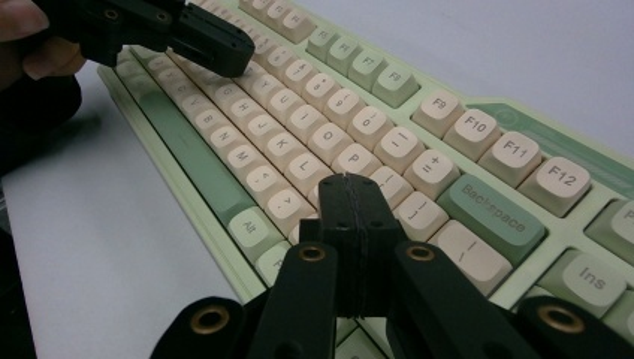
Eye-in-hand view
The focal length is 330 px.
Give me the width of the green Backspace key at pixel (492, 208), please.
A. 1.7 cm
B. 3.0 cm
A.

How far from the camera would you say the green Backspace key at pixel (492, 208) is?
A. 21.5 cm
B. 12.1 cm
B.

